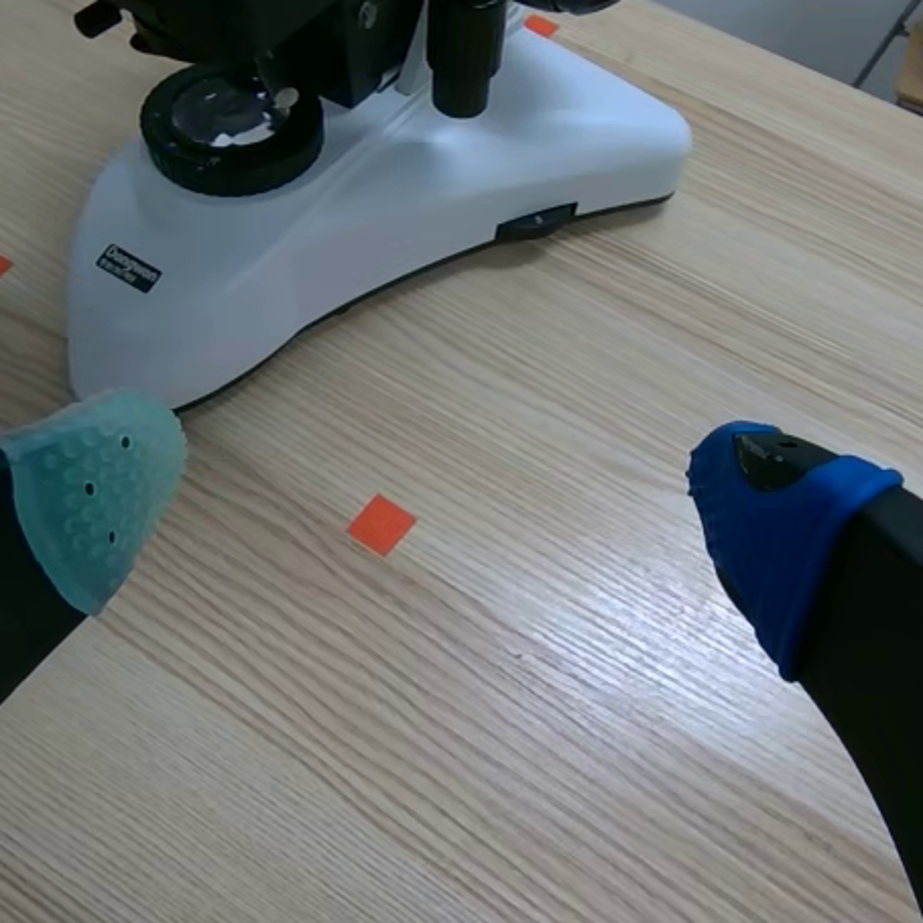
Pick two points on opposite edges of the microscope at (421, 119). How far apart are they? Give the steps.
Physical size ≈ 24.2 cm
Edges: (99, 177), (629, 83)
Apparent size = √((629 − 99)² + (177 − 83)²) = 538 px
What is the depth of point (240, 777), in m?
0.254
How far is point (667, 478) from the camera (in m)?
0.328
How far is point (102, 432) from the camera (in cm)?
10.6
